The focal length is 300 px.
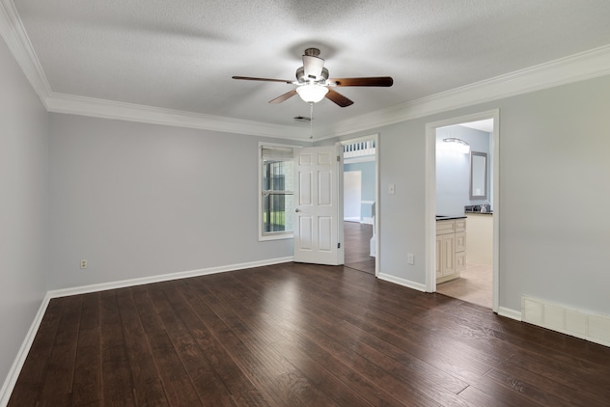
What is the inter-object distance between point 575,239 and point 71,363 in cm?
418

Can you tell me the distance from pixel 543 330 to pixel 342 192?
314cm

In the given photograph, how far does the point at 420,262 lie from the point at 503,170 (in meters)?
1.45

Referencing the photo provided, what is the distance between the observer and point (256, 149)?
4.99m

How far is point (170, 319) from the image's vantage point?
2.97m

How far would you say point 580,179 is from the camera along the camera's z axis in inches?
101

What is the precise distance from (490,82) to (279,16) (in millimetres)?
2329

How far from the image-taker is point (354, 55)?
2516mm

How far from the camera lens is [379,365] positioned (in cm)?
217

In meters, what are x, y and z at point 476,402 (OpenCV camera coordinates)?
(1.01, 1.18, 1.78)

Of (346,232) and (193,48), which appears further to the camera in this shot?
(346,232)

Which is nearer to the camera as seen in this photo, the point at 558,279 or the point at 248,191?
the point at 558,279

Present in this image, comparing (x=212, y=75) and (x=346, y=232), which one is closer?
(x=212, y=75)

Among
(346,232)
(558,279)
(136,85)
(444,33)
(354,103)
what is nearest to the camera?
(444,33)

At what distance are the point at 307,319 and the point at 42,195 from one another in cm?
314

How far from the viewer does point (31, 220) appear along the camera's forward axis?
269cm

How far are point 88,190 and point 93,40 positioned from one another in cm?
212

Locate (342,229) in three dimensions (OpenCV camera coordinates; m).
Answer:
(0.63, 0.44, 5.12)

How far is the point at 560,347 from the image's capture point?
2.41 meters

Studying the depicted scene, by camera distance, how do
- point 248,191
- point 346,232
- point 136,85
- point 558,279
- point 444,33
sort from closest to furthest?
point 444,33 < point 558,279 < point 136,85 < point 248,191 < point 346,232

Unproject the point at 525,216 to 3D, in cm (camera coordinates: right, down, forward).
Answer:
(213, 13, 291)

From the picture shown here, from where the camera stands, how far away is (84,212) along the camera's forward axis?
3.72 metres

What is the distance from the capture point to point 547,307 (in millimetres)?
2762
